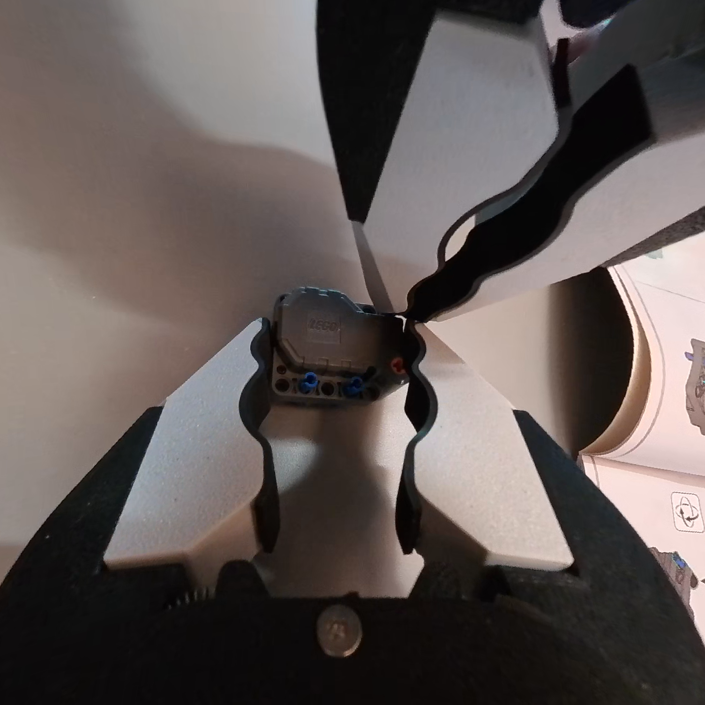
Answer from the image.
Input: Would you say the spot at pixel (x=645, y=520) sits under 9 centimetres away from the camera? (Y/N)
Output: N
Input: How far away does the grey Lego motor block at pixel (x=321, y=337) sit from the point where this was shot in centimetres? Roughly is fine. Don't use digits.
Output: thirteen centimetres
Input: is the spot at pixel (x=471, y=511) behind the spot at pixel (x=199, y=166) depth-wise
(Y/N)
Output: N
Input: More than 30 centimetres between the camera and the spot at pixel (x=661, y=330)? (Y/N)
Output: N
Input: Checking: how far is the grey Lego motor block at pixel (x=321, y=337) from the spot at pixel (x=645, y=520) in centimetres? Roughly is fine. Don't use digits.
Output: sixteen centimetres
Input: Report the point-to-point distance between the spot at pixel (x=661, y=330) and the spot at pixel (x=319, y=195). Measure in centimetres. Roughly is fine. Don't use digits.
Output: sixteen centimetres
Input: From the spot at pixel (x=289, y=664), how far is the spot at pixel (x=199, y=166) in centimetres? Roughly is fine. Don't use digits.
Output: eighteen centimetres
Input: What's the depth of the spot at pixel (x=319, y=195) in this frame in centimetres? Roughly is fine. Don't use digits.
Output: eighteen centimetres
